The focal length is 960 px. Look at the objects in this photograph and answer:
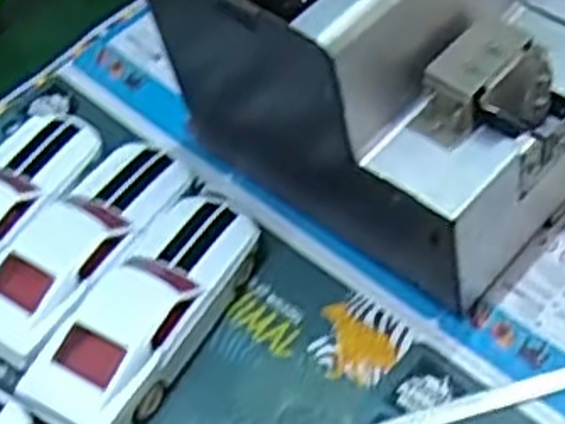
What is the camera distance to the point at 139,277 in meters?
0.451

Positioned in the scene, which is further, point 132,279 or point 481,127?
point 132,279

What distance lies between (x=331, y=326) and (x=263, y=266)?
51 millimetres

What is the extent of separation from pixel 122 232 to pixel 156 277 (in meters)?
0.046

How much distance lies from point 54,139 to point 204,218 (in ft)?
0.372

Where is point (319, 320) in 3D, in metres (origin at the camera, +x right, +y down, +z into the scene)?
(0.018, 0.051, 0.460)

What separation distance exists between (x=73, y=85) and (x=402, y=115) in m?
0.253

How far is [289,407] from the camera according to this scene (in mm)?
436

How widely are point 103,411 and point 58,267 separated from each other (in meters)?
0.078

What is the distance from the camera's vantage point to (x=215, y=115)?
0.505 metres

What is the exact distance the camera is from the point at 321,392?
0.437 metres

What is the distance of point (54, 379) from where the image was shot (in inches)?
17.11

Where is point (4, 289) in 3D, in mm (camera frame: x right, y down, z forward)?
(-132, 37, 470)

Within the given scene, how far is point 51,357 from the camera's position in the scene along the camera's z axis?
43.9cm

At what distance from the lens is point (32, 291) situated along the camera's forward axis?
1.523ft

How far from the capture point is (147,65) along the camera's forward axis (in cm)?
58.7

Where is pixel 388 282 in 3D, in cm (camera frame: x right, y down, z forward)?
(5.2, 3.4, 46.3)

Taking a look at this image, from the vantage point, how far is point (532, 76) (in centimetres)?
40.4

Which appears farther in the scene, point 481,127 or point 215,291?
point 215,291
